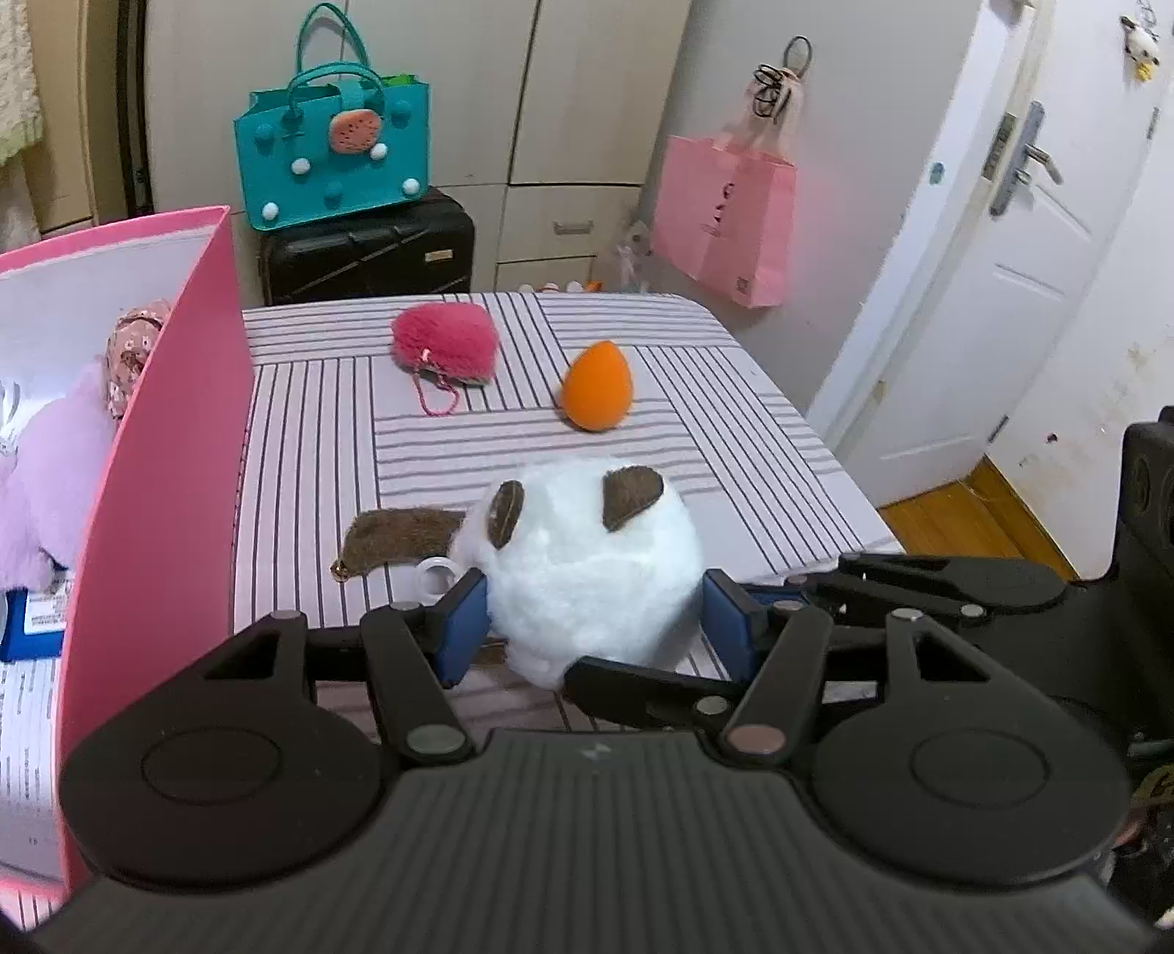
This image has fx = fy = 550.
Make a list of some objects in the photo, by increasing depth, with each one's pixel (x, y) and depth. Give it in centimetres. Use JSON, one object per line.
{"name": "orange makeup sponge", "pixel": [597, 391], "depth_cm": 29.1}
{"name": "pink fluffy pouch", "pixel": [451, 342], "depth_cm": 29.3}
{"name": "teal handbag", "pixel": [342, 138], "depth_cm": 61.7}
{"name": "white cabinet", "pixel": [471, 55], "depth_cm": 77.6}
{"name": "black suitcase", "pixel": [425, 245], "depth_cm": 79.3}
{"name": "pink paper bag", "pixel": [723, 212], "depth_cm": 89.0}
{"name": "white cabinet", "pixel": [600, 73], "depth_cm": 91.5}
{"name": "white cabinet", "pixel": [483, 204], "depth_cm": 102.6}
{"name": "white cabinet", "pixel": [539, 222], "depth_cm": 112.5}
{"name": "white cabinet", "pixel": [510, 276], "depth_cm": 119.0}

